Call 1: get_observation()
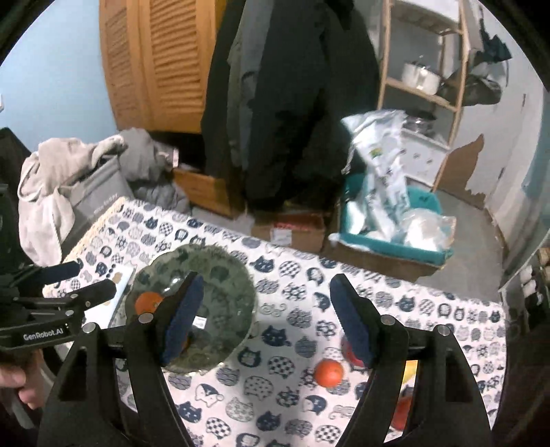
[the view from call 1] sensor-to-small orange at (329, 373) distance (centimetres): 23.6
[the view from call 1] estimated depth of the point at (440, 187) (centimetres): 125.1
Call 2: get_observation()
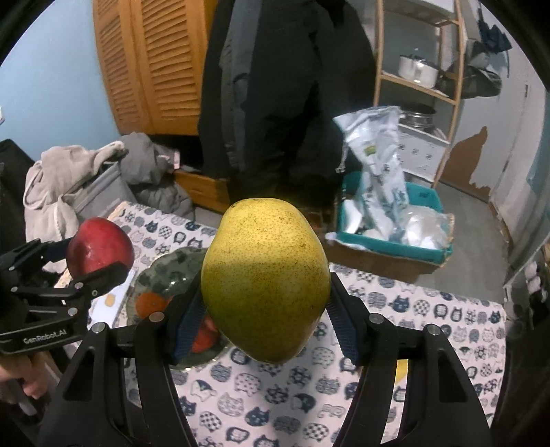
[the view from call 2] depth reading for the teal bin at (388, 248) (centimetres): 46.9
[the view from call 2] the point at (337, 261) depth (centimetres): 57.6
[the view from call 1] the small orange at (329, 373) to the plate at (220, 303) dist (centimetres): 22.6
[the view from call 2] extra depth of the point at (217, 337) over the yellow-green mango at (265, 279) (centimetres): 22.7
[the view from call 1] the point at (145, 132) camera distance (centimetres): 76.2
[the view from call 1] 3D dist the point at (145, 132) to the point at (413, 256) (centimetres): 108.1
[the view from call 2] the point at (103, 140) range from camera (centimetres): 88.7
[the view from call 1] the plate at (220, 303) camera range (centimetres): 36.4
